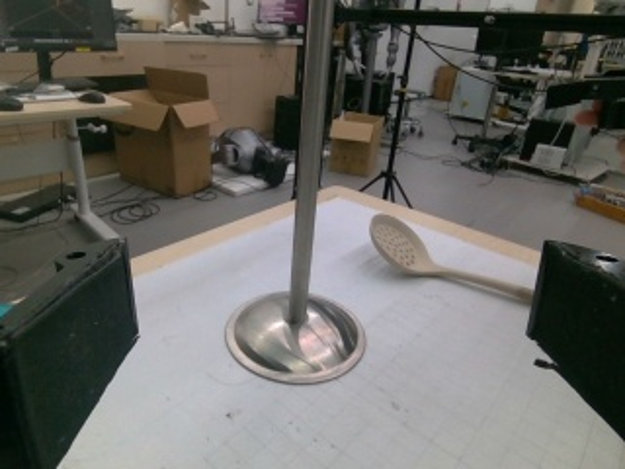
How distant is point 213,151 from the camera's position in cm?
275.2

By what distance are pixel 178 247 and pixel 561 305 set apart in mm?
574

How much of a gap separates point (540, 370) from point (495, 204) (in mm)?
2471

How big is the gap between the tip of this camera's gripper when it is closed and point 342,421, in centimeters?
29.2

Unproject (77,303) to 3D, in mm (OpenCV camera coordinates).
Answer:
(-39, 11, 68)

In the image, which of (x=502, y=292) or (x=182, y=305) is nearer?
(x=182, y=305)

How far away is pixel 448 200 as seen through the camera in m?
2.725

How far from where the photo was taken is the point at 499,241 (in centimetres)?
72.7

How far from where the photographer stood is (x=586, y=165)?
138.26 inches

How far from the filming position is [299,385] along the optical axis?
1.286 feet

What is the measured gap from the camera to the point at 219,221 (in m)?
2.134

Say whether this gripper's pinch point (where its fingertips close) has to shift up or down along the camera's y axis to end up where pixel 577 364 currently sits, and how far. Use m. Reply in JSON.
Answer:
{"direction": "down", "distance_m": 0.018}

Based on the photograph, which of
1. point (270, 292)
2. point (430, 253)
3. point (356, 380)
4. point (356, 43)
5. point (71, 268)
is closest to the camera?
point (71, 268)

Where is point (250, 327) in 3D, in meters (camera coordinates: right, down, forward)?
(-0.067, 0.100, 0.453)

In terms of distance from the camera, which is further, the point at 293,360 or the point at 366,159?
the point at 366,159

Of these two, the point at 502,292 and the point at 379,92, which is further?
the point at 379,92

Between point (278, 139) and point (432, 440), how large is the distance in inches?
123.79

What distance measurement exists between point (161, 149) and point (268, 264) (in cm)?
191.7

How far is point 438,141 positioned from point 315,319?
3.965 meters

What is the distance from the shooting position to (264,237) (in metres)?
0.661

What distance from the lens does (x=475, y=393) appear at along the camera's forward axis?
408 mm

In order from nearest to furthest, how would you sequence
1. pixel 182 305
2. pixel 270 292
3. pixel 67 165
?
1. pixel 182 305
2. pixel 270 292
3. pixel 67 165

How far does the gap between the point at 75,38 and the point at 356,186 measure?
1.739 meters

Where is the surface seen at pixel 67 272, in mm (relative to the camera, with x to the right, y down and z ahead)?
(-43, 7, 71)

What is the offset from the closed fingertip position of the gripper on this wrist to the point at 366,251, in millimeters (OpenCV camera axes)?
(77, 18, 534)

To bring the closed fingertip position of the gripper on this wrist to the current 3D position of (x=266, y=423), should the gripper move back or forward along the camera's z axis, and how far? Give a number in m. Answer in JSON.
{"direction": "forward", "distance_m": 0.238}

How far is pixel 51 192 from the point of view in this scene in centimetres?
215.2
